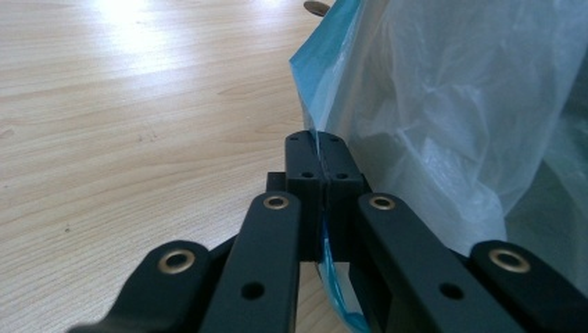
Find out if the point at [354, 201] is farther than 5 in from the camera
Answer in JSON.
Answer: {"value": false}
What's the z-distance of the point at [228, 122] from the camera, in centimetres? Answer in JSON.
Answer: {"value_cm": 26.2}
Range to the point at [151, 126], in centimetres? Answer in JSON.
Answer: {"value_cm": 23.9}
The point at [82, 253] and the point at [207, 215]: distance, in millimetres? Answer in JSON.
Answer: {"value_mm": 73}
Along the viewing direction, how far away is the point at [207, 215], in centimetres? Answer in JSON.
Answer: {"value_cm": 20.6}
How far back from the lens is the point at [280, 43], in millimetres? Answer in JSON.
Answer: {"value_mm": 363}
